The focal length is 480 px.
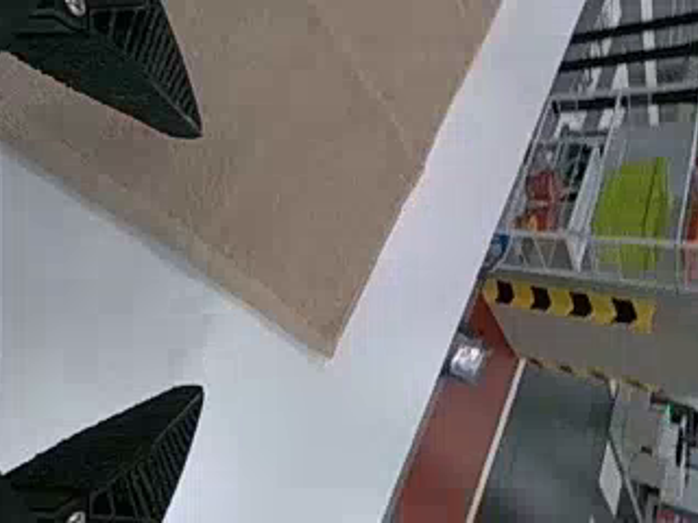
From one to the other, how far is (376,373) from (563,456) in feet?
14.278

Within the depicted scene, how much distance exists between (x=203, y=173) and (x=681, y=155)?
2140 millimetres

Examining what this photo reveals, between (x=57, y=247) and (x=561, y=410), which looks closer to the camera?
(x=57, y=247)

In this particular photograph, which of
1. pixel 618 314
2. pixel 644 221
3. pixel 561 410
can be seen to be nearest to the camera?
pixel 644 221

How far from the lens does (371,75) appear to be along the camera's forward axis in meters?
0.397

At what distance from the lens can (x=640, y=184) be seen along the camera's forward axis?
1511 millimetres

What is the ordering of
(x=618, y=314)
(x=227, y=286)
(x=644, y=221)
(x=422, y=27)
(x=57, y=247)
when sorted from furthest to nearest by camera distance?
(x=618, y=314) → (x=644, y=221) → (x=422, y=27) → (x=227, y=286) → (x=57, y=247)

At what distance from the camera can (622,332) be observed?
2.114 meters

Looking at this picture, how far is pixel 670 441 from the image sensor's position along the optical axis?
6.631 meters

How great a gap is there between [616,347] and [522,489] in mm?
1599

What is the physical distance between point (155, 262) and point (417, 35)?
0.318 metres

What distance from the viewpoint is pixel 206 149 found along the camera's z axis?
293 millimetres

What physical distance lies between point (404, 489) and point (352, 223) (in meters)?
1.932

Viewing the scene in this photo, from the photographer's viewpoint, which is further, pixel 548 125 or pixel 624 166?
pixel 548 125

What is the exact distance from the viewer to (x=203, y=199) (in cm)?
29.6

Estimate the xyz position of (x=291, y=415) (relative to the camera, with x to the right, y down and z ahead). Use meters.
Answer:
(-0.043, 0.118, 0.368)

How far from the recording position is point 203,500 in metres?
0.317

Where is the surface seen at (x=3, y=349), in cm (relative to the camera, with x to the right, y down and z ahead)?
(-15.7, 4.0, 23.0)

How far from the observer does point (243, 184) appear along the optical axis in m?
0.315

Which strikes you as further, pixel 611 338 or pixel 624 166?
pixel 611 338

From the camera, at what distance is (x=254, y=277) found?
0.329m

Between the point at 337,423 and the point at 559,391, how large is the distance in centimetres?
390.6

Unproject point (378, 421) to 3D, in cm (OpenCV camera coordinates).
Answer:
(2.9, 15.4, 45.3)
